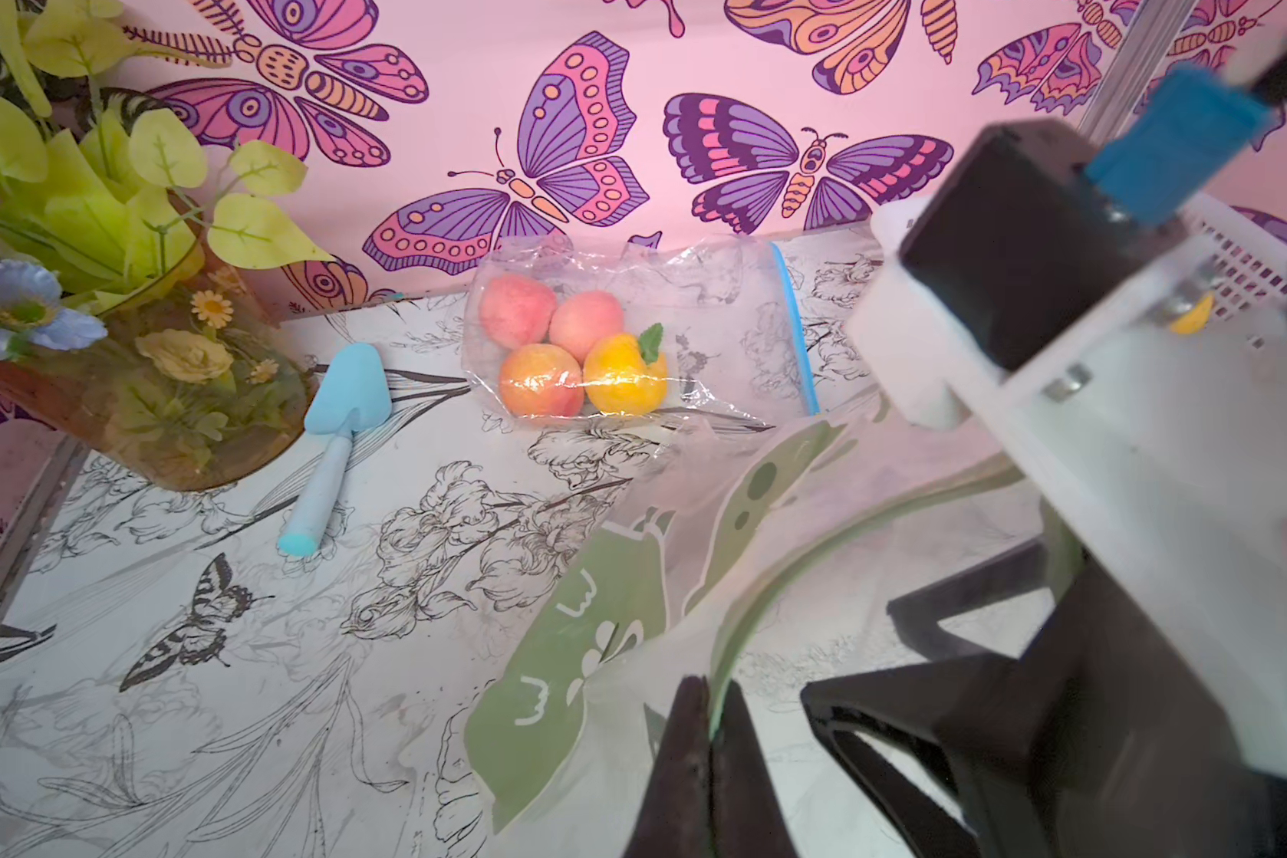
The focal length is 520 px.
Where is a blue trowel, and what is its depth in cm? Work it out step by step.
Position in the image: (350, 408)
Endpoints: (282, 553), (377, 352)
Apparent size = √((377 − 282)² + (553 − 352)²) = 222 px
Real size ≈ 18.3 cm
Distance from the camera = focal length × real size / apparent size = 520 × 18.3 / 222 = 42.9 cm
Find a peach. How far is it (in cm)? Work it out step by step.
Position in the image: (539, 369)
Endpoints: (498, 379), (581, 380)
Apparent size = √((581 − 498)² + (380 − 379)²) = 83 px
Real size ≈ 6.6 cm
Distance from the camera = focal length × real size / apparent size = 520 × 6.6 / 83 = 41.3 cm
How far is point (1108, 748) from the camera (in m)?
0.08
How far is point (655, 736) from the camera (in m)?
0.27
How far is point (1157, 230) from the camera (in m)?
0.08
